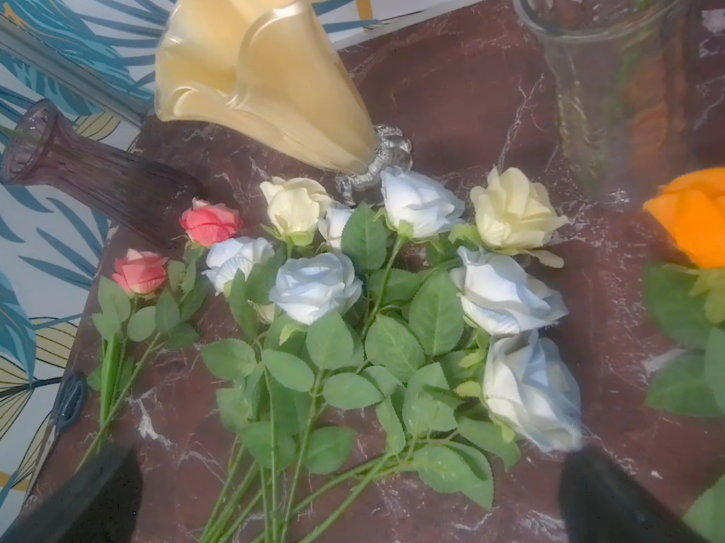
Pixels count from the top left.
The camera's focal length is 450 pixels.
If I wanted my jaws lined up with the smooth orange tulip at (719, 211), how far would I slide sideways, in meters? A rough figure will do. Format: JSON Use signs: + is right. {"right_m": 0.22}
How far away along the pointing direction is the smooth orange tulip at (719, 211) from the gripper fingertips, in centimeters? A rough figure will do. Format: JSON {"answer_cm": 18}
